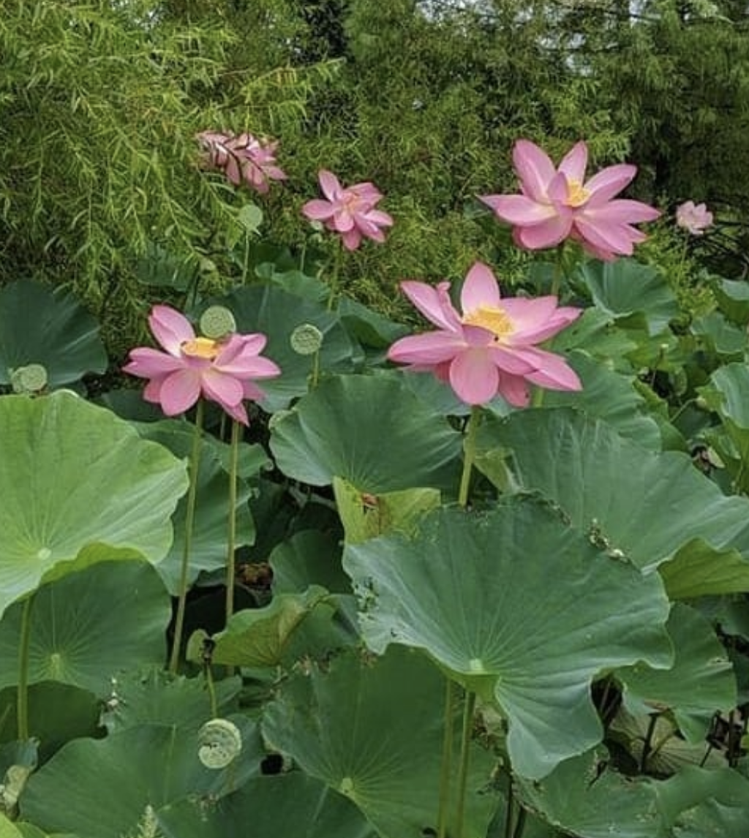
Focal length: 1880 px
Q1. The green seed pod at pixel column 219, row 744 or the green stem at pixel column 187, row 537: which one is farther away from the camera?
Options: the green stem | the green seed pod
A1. the green stem

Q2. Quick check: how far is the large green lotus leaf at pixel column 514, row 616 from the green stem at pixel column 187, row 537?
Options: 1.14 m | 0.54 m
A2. 0.54 m

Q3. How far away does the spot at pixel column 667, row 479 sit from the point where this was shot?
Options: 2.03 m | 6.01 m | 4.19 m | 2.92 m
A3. 2.92 m

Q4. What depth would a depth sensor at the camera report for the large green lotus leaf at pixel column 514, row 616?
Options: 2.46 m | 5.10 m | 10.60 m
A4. 2.46 m

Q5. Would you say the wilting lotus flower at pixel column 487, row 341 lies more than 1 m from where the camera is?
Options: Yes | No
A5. Yes

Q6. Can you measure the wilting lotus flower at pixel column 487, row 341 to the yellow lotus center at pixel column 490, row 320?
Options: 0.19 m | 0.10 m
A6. 0.10 m

